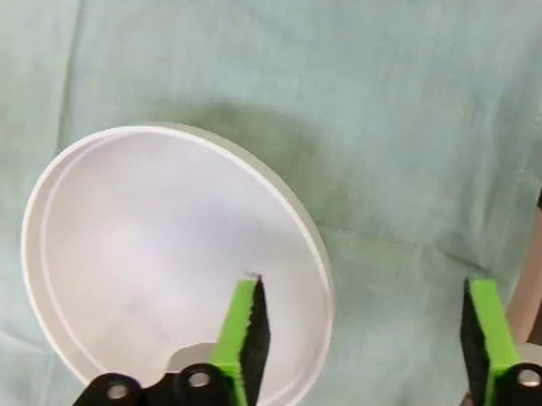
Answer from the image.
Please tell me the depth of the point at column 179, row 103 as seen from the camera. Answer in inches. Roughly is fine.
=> 8 in.
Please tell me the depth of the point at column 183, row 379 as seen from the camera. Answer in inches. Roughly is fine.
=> 4 in.
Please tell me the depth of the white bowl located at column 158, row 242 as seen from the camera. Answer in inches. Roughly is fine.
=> 8 in.
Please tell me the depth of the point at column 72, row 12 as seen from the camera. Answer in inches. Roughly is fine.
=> 8 in.
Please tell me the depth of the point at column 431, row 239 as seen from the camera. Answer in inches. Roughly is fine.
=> 8 in.
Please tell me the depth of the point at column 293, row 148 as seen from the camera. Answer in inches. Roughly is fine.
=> 8 in.
